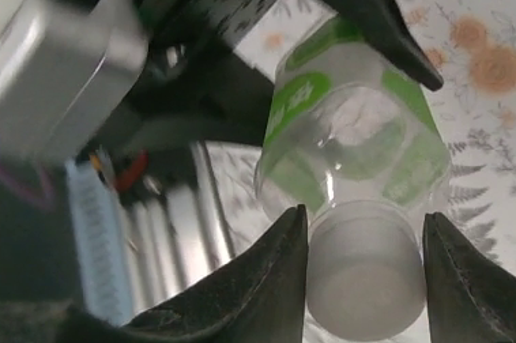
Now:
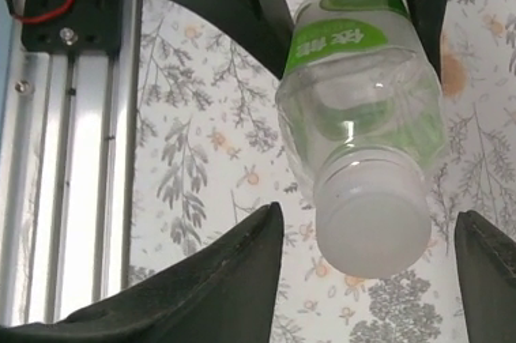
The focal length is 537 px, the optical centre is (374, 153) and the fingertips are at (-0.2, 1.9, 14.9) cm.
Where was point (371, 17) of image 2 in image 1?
[321, 61]
